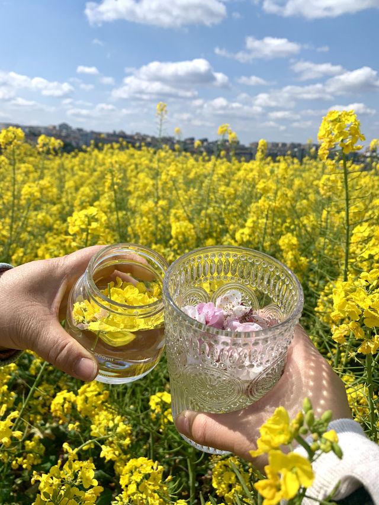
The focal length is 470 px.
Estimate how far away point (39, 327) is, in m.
0.357
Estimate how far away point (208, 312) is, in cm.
30.3
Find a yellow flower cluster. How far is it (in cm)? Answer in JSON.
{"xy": [119, 316], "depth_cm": 31.9}
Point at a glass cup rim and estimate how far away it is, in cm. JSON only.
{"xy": [231, 333], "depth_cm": 25.9}
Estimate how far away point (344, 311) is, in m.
0.322
